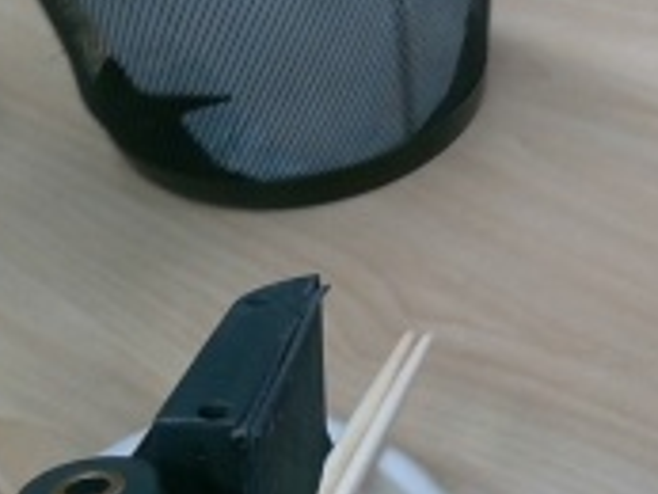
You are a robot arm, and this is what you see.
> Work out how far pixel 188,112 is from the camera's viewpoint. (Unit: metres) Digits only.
0.339
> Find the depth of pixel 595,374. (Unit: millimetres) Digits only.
277
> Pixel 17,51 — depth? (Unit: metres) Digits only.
0.506
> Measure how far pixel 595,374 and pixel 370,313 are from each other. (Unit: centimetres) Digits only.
8.7
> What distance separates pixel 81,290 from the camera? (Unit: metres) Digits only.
0.353
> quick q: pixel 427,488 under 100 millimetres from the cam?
no
